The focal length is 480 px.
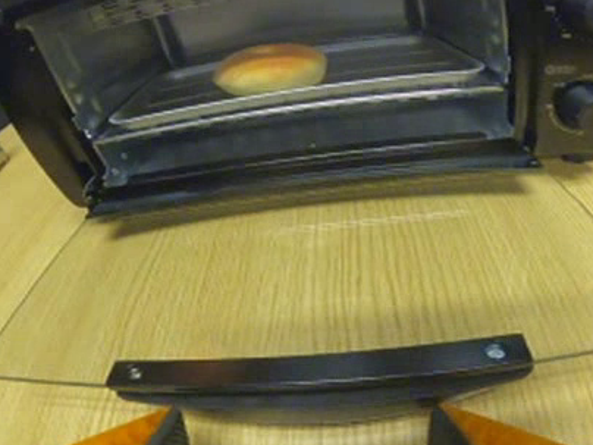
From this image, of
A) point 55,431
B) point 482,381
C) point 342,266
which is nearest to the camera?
point 482,381

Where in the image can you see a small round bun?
(272, 68)

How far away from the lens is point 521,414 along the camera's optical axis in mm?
146

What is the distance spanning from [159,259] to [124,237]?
1.82 inches

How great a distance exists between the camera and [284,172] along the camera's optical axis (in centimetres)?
27.2

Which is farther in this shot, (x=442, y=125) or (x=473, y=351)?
(x=442, y=125)

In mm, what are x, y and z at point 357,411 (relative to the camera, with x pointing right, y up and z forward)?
(21, -75, 154)

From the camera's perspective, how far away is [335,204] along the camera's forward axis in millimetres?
278

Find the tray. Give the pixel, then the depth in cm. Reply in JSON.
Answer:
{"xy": [380, 81], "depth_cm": 26.7}

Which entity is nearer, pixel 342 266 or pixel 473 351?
pixel 473 351

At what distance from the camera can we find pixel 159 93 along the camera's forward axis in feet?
1.114

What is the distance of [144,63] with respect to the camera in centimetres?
36.4

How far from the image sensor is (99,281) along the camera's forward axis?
26.4 centimetres

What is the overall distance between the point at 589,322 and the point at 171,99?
29.8cm

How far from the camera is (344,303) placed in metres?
0.213

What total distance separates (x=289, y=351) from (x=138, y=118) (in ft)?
0.624

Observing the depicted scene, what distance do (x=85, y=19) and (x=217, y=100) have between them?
10.6 centimetres

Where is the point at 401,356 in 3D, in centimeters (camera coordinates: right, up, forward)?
(3.5, -5.1, 15.1)

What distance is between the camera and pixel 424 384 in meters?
0.145
